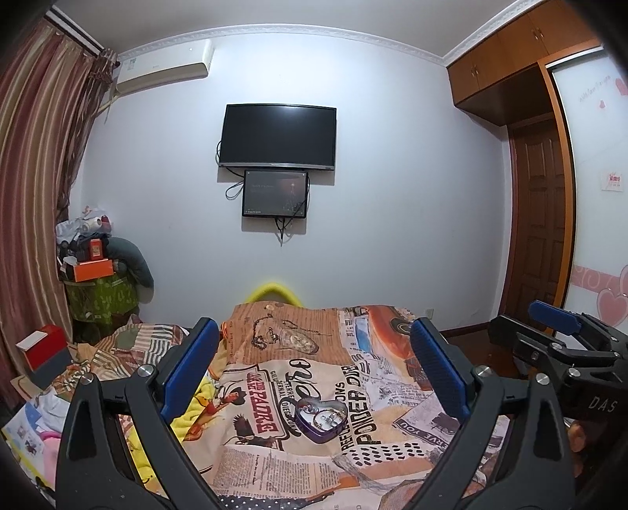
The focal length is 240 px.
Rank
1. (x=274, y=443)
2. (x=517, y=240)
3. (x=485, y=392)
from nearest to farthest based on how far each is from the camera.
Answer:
(x=485, y=392) < (x=274, y=443) < (x=517, y=240)

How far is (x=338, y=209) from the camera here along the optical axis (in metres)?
1.563

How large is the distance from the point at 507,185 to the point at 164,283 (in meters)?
3.055

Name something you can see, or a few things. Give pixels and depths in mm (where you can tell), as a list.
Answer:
- purple heart-shaped tin [321, 421]: 367 mm
- TV [278, 135]: 1377 mm
- printed bedspread [275, 463]

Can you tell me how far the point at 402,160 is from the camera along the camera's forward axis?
156.9 centimetres

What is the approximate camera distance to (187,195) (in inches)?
55.85

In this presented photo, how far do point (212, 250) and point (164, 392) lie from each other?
5.113ft

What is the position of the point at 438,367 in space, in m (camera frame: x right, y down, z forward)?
(0.055, 0.051, 0.088)

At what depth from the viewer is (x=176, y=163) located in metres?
1.374

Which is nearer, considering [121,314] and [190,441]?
[190,441]

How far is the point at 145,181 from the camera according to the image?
1354mm

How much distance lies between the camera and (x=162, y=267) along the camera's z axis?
4.777 feet

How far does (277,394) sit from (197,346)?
432 millimetres

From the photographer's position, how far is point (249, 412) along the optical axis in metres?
0.371

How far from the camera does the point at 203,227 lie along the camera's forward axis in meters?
1.465

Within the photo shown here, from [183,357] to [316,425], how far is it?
1.248 feet

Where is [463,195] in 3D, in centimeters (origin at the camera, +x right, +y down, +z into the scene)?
(122.1, -46.7, 167.5)

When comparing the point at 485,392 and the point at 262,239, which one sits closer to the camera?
the point at 485,392
